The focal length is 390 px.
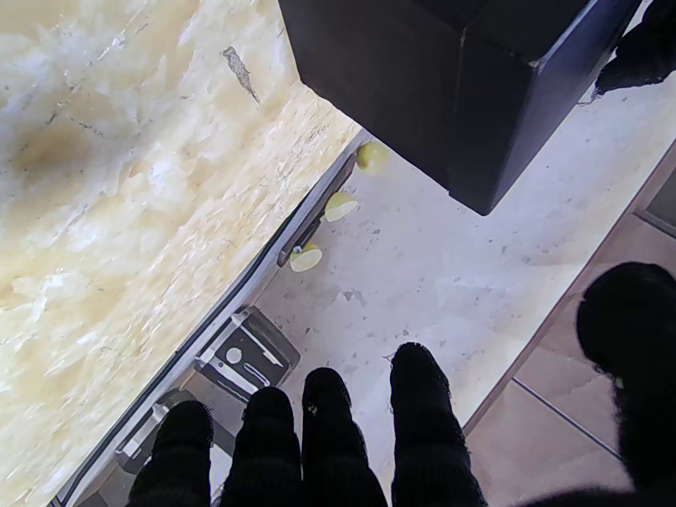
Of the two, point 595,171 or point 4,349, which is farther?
point 595,171

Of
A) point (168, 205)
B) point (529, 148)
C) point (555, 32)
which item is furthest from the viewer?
point (168, 205)

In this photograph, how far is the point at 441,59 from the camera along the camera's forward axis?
16.4 centimetres

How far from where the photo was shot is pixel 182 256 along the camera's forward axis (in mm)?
338

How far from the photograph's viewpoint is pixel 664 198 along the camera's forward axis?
416 mm

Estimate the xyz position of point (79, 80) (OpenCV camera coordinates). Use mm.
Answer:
(-107, -72, 165)

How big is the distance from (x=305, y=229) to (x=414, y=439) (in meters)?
0.430

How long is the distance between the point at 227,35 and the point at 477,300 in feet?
1.193

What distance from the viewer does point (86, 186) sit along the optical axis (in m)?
0.205

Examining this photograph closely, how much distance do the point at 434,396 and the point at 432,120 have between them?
153 mm

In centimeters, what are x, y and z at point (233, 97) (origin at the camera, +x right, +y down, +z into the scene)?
(-6.7, -10.1, 25.1)

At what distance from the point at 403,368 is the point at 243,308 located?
43.2cm

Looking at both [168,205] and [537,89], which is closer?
[537,89]

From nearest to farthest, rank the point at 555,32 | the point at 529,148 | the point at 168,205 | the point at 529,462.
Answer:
1. the point at 555,32
2. the point at 529,148
3. the point at 168,205
4. the point at 529,462

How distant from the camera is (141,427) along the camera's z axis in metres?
0.483

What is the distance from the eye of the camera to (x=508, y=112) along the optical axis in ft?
0.527

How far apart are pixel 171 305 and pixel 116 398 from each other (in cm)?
13.5

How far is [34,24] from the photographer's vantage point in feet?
0.455

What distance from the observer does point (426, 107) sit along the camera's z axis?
0.667ft

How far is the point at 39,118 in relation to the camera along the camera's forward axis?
0.532ft

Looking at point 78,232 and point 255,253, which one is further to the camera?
point 255,253

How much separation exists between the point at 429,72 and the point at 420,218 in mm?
305

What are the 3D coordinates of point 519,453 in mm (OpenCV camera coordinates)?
(204, 224, 420)
